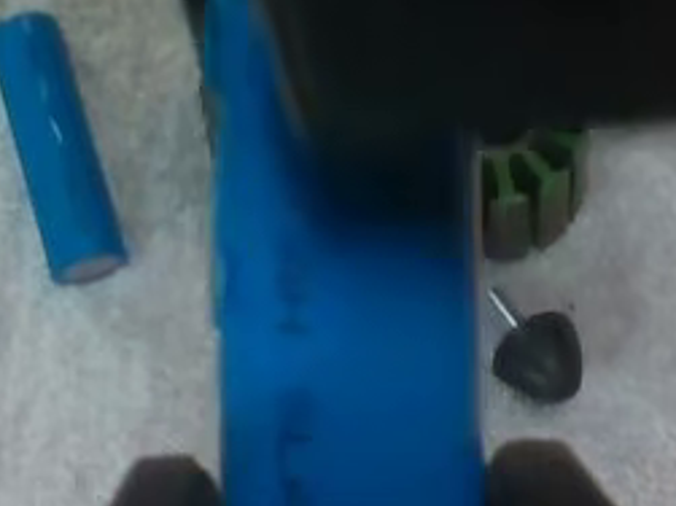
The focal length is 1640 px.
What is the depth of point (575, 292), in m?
0.36
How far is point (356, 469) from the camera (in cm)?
9.1
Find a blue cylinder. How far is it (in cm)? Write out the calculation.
Position in the image: (28, 55)
Edges: (19, 14), (93, 278)
Size in pixels = √((93 - 19)² + (278 - 14)²) = 274 px
Physical size ≈ 6.7 cm
Distance = focal length × physical size / size in pixels = 1640 × 6.7 / 274 = 40.1 cm
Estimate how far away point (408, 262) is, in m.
0.09
